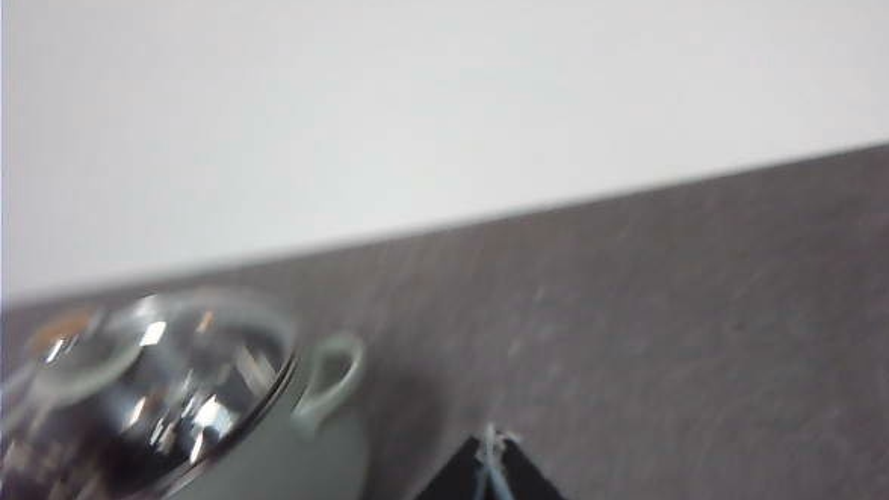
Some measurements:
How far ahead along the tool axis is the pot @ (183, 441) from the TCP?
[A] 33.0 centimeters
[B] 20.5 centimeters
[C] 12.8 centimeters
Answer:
A
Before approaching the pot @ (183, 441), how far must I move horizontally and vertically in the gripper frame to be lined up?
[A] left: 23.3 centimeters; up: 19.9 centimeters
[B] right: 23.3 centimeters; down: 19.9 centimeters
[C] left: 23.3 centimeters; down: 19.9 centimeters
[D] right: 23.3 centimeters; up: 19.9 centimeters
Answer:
C
